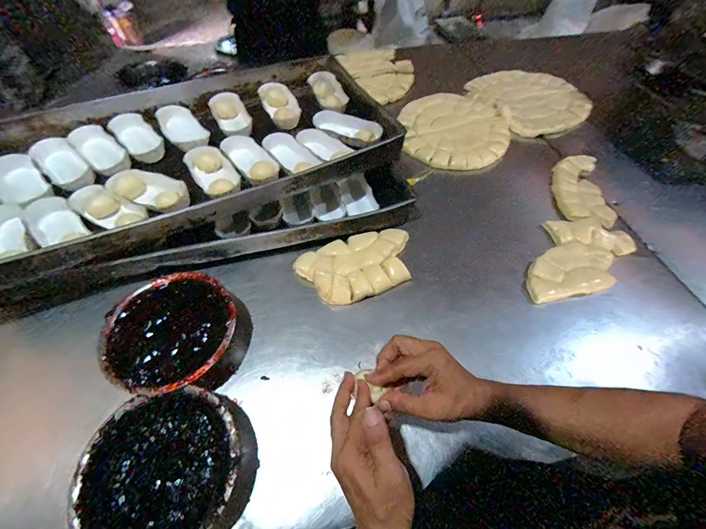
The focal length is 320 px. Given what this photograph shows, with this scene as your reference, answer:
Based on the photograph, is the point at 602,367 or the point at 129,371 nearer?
the point at 129,371

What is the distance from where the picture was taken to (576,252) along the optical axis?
1.993 feet

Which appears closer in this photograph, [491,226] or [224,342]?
[224,342]

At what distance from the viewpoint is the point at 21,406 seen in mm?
505

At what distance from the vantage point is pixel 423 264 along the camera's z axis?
0.615 m

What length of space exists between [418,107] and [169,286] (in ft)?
2.496

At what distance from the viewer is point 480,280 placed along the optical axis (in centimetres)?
58.5

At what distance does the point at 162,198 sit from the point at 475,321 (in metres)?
0.588

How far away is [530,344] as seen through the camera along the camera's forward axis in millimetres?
526

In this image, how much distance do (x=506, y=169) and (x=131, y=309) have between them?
2.624 ft

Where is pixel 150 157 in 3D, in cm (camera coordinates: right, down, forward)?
(-40.6, -21.5, 63.6)

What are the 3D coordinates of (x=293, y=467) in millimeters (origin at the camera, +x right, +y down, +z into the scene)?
(-82, 278, 435)

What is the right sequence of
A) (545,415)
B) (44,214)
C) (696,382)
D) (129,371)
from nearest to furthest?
(545,415)
(129,371)
(696,382)
(44,214)

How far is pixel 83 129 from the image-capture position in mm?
622

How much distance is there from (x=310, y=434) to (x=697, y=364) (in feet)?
2.023

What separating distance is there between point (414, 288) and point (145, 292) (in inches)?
17.73

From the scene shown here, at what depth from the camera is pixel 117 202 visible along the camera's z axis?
22.10 inches

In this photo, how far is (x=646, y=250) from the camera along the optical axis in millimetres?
629

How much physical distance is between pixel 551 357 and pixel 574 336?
56 mm

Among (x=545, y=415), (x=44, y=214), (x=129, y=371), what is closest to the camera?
(x=545, y=415)

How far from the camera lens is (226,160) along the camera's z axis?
2.066 feet

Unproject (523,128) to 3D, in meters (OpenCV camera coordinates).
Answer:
(0.455, -0.362, 0.845)

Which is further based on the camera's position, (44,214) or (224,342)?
(44,214)
